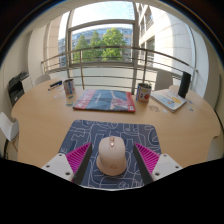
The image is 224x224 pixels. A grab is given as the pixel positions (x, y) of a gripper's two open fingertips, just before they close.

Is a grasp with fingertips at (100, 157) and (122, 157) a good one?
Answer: No

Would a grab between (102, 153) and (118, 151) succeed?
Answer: No

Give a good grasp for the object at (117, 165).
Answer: [[93, 157], [129, 156]]

